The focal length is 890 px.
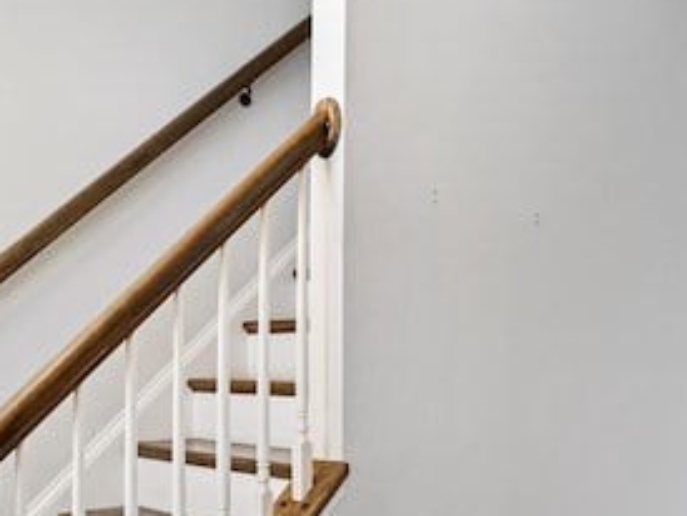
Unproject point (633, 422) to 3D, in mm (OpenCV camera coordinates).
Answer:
(926, 522, 2712)

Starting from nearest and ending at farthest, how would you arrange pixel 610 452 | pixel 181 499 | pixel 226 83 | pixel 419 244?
1. pixel 181 499
2. pixel 419 244
3. pixel 610 452
4. pixel 226 83

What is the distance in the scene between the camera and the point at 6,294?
2651 millimetres

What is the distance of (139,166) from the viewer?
2854mm

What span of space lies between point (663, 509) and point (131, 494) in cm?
192

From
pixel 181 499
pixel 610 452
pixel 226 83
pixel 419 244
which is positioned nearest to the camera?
pixel 181 499

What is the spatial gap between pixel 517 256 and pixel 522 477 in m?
0.60

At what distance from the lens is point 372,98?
6.89 feet

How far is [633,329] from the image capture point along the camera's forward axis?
275 cm

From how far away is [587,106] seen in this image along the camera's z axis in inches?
105

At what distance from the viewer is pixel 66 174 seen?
9.21ft

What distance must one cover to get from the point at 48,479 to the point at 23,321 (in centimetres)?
47

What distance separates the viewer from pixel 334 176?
6.66 ft

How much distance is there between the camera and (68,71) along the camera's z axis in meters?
2.84

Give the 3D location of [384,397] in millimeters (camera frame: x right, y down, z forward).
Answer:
(97, 322, 2025)

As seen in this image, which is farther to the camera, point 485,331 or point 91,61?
point 91,61

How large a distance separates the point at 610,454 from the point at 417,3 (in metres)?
1.41

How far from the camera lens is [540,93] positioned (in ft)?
8.27

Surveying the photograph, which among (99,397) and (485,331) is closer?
(485,331)

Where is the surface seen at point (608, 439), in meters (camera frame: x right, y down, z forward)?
(0.81, 0.56, 2.61)

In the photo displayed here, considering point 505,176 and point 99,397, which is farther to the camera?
point 99,397

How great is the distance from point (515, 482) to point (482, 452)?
0.16 metres

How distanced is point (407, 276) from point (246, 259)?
123cm
